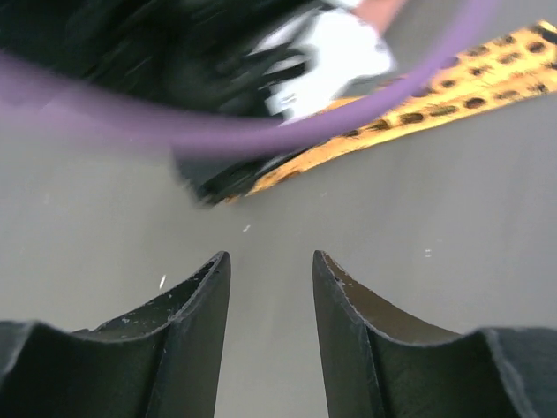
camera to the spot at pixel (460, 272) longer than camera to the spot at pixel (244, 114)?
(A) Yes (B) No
A
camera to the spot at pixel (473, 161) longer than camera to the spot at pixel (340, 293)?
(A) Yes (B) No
A
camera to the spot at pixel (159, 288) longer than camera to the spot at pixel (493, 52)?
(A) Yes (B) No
B
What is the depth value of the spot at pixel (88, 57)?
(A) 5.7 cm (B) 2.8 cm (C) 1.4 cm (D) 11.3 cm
D
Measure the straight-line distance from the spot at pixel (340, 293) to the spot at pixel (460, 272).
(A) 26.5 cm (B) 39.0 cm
A
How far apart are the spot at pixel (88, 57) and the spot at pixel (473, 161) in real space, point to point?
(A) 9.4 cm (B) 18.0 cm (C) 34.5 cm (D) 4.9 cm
C
